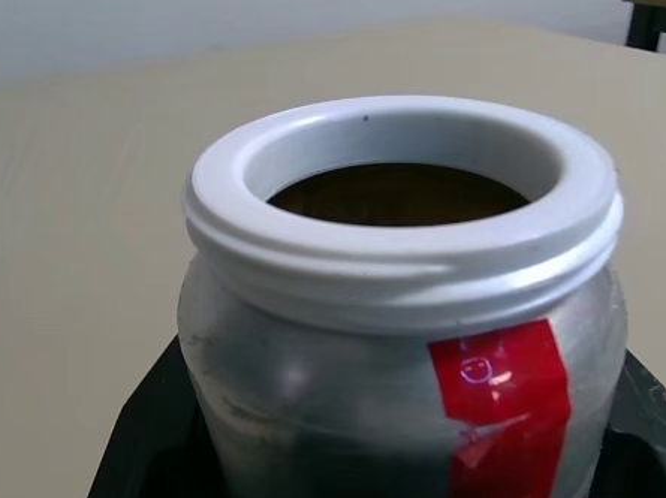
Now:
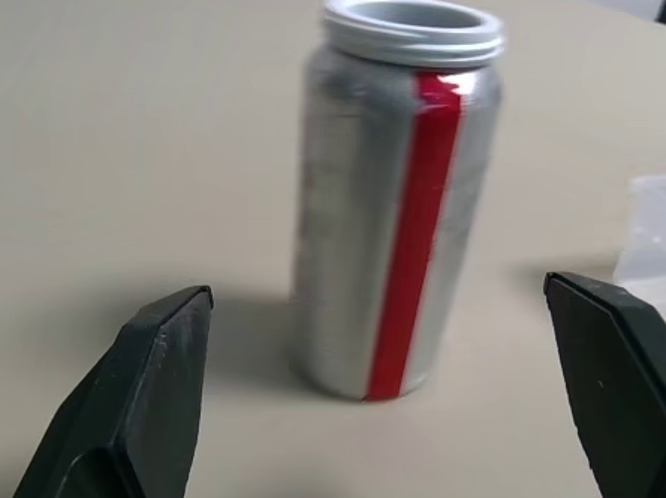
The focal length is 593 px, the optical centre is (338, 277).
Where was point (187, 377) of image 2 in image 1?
on the gripper
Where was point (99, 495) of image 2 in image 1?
on the gripper
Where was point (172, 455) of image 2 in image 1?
on the gripper
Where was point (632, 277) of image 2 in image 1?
out of view
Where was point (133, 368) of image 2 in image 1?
on the gripper
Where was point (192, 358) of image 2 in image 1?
on the gripper
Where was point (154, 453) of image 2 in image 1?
on the gripper
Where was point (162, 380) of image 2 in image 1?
on the gripper
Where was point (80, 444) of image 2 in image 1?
on the gripper
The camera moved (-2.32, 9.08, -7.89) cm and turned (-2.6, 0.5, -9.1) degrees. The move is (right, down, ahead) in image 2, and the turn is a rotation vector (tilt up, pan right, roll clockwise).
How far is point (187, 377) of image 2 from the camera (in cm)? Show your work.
Match in image 1: it moves with the camera, so can't triangulate
Depth ≈ 10.7 cm
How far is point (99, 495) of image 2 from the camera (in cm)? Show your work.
Match in image 1: it moves with the camera, so can't triangulate
Depth ≈ 7.7 cm
